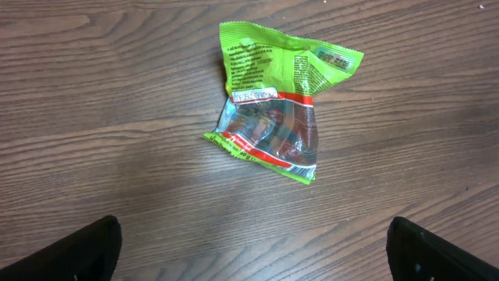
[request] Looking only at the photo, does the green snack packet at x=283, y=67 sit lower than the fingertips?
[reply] No
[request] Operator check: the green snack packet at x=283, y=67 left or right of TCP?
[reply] Right
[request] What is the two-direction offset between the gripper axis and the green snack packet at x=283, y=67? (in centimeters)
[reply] 3.2 cm to the right / 2.8 cm up
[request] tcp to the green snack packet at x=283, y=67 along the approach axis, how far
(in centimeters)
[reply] 18.4 cm
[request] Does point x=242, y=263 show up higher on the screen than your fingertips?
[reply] No
